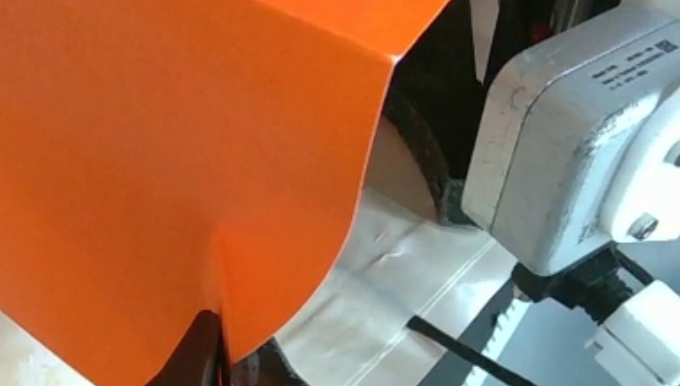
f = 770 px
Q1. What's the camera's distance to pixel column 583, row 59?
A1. The depth is 5.9 in.

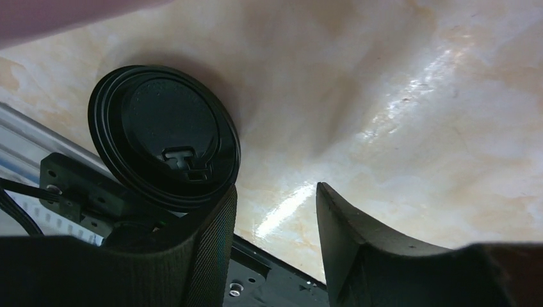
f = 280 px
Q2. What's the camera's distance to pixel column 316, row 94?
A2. The depth is 5.6 in.

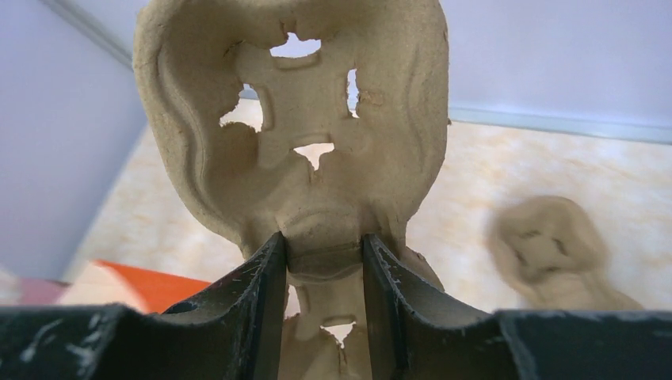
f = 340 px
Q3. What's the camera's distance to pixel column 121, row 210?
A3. The depth is 30.9 in.

